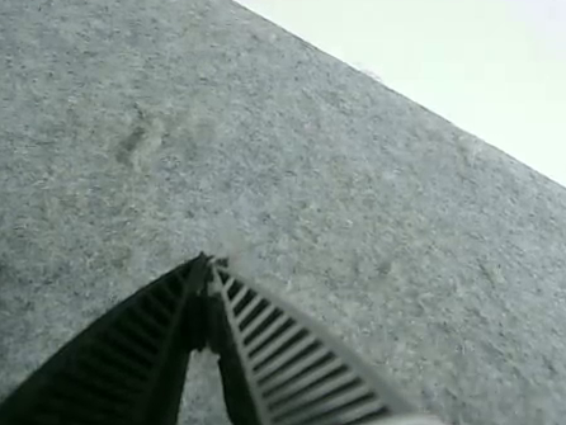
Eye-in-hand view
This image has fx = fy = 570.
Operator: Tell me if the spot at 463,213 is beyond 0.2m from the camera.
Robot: yes
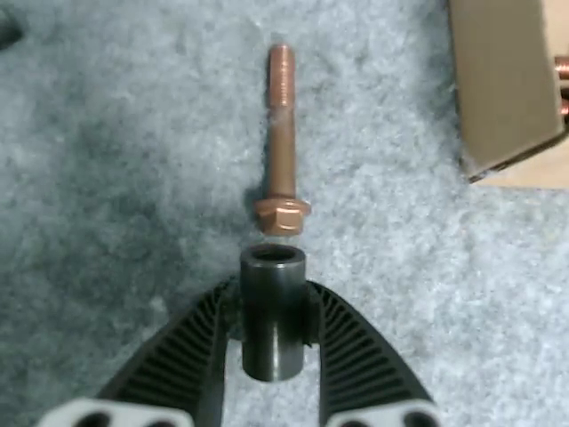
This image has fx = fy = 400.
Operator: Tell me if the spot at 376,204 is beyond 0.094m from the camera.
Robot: yes
